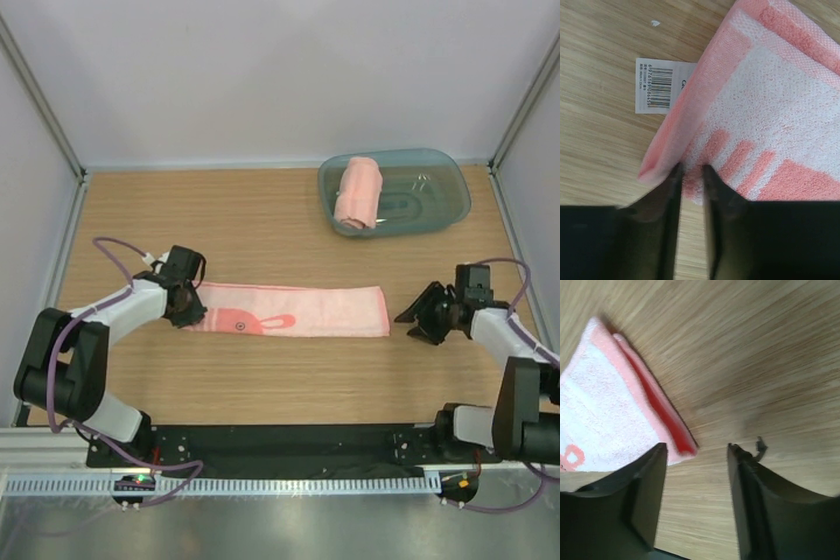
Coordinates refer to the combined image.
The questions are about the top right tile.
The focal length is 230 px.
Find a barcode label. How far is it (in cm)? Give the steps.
Location: (654, 84)
Edge pixels: (662, 114), (666, 61)
Apparent size = √((666 − 662)² + (114 − 61)²) = 53 px
Actual size ≈ 2.9 cm
Distance from the camera = focal length × actual size / apparent size = 230 × 2.9 / 53 = 12.6 cm
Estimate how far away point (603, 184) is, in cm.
15.2
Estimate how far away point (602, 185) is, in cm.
15.2
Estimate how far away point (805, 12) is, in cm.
11.5
